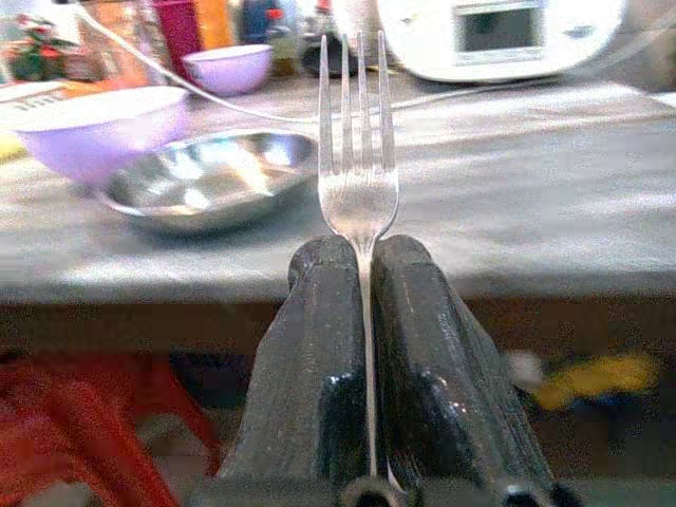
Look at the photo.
- What is the true 3D distance from the fork at (359, 199) to point (136, 42)? Use mm.
- around 694mm
- Is it point (107, 146) or the fork at (359, 199) that's farther from the camera?
- point (107, 146)
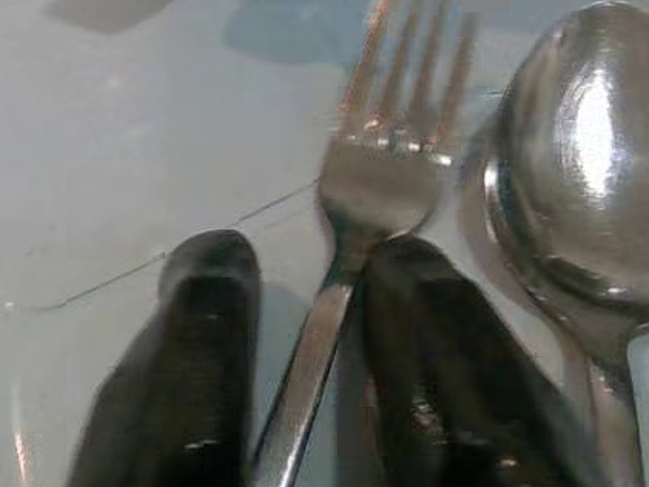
- What is the true 3D distance from the fork at (379, 159) to point (148, 154)? Use mm.
- around 50mm
- Is it point (122, 8) or point (299, 168) that's farther from the camera?
- point (122, 8)
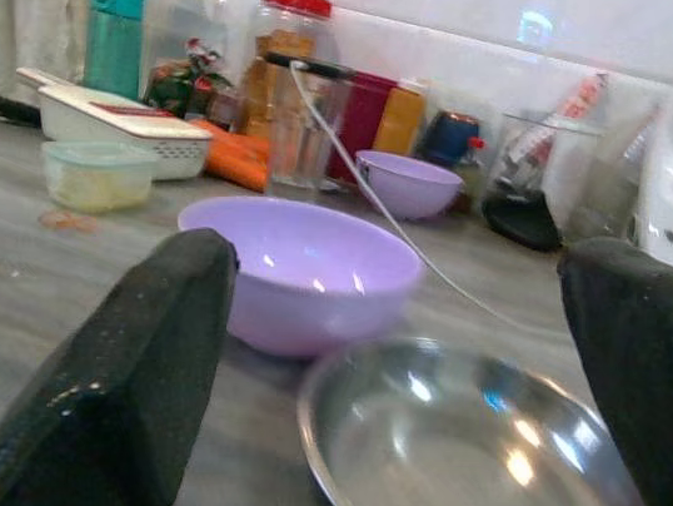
- What is the true 3D distance from the shiny steel bowl at (457, 438) to point (564, 63)? Use mm.
- around 645mm
- Is it the shiny steel bowl at (457, 438) or point (661, 301) that's farther from the camera?
- the shiny steel bowl at (457, 438)
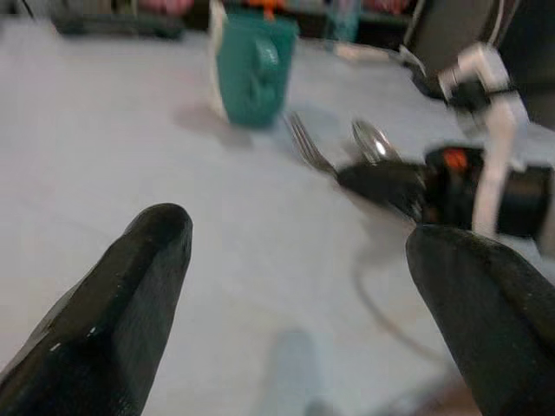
- What is the true 3D distance from point (364, 397) to point (246, 61)? Use mm.
- around 272mm
